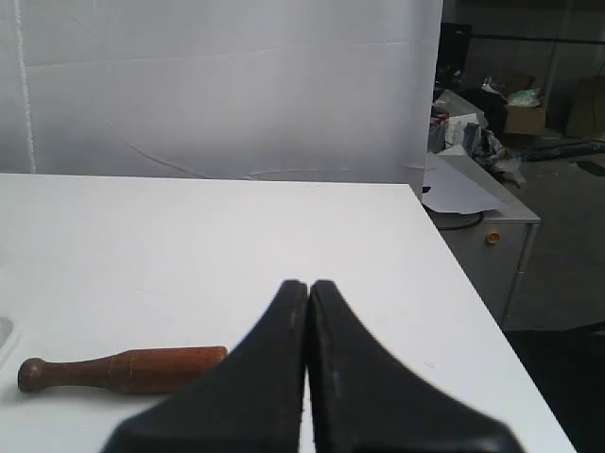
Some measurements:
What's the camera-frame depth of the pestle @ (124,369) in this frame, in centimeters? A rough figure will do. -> 34 centimeters.
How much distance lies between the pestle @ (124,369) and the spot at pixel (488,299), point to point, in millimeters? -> 942 millimeters.
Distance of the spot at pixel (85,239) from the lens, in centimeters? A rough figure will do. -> 54 centimeters.
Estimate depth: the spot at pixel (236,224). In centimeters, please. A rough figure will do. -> 60 centimeters.
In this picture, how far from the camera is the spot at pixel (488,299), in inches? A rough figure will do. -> 43 inches.
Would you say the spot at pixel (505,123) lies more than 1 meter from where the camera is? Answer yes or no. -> Yes.
